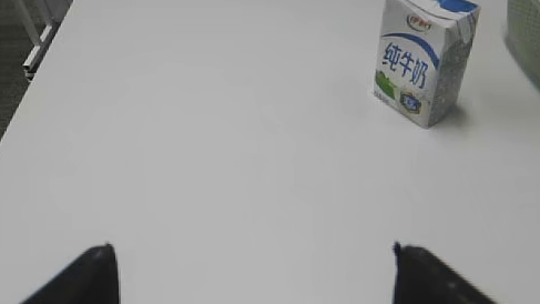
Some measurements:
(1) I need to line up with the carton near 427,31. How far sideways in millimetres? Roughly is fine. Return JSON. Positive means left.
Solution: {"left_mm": -132}
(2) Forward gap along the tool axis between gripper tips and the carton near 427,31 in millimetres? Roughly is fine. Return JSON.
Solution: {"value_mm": 303}
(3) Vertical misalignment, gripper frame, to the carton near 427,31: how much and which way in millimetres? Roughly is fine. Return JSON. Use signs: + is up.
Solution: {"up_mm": 3}
